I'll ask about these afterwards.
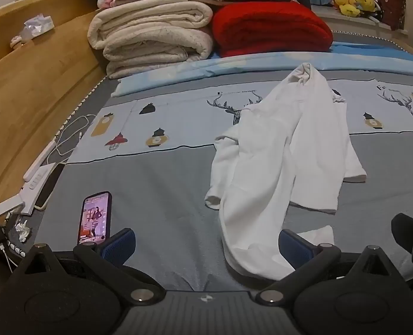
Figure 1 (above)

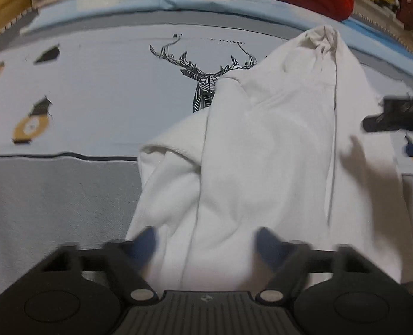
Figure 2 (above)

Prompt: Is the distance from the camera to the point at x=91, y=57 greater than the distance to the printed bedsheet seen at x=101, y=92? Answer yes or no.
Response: yes

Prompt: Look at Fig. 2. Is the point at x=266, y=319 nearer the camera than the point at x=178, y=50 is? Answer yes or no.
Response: yes

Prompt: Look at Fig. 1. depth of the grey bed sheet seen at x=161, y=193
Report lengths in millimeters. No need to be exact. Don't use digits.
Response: four hundred fifty millimetres

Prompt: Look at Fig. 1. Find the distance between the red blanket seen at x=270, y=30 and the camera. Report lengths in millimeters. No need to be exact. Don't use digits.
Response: eight hundred sixteen millimetres

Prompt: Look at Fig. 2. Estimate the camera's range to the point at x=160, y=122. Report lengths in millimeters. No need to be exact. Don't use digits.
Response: two hundred twenty-seven millimetres

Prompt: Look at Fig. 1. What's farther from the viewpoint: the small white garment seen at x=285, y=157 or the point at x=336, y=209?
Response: the small white garment seen at x=285, y=157

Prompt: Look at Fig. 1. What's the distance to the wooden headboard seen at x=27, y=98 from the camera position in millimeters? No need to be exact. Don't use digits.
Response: five hundred eighty-four millimetres

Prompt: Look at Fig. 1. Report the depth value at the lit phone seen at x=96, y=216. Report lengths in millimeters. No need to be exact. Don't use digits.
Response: four hundred twenty-eight millimetres

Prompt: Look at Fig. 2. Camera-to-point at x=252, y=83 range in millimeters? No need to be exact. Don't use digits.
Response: two hundred thirty-seven millimetres

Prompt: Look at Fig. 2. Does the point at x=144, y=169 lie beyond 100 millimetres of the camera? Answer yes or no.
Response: yes

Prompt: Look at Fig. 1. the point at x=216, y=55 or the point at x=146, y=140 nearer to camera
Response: the point at x=146, y=140

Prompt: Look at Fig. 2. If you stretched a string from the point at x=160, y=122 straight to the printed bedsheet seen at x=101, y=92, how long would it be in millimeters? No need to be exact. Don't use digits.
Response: ninety-seven millimetres

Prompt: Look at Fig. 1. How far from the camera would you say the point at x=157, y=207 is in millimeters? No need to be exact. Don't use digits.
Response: four hundred twenty-six millimetres

